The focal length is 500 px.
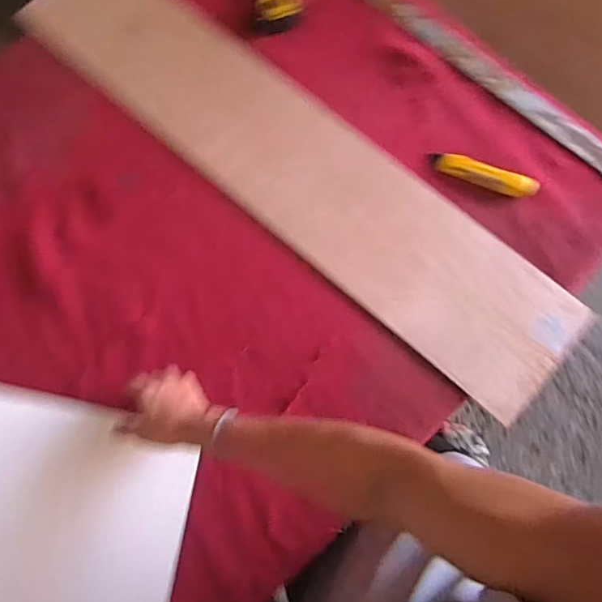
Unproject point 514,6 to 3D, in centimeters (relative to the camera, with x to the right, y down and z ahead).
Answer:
(76.2, -105.4, 176.2)

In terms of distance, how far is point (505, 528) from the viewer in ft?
0.934

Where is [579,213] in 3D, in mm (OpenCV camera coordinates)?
(404, -128, 733)

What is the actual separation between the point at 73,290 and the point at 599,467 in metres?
1.412

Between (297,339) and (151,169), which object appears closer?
(297,339)

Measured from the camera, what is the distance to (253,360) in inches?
26.36

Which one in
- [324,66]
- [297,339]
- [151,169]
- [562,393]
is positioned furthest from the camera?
[562,393]

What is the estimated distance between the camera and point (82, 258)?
2.335ft

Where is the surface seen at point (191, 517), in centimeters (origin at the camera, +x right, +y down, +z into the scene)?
(-13.5, 26.3, 61.0)

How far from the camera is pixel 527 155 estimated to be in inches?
29.68

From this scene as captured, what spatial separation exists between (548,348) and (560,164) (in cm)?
28.4

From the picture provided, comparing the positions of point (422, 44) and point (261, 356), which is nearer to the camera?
point (261, 356)

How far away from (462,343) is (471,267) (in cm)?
10.6

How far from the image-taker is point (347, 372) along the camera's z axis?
2.155ft

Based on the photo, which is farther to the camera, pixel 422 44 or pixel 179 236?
pixel 422 44

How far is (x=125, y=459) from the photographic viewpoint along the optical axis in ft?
2.003

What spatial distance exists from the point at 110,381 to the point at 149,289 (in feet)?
0.445

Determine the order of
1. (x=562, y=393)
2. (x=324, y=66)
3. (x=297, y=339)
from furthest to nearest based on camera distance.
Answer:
1. (x=562, y=393)
2. (x=324, y=66)
3. (x=297, y=339)

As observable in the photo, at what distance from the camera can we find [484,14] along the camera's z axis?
182.9 cm

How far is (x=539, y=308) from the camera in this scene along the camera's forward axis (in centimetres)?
68.6

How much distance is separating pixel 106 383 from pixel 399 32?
27.99 inches

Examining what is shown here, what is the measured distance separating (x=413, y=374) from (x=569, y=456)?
1012mm

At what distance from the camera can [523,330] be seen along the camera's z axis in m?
0.680
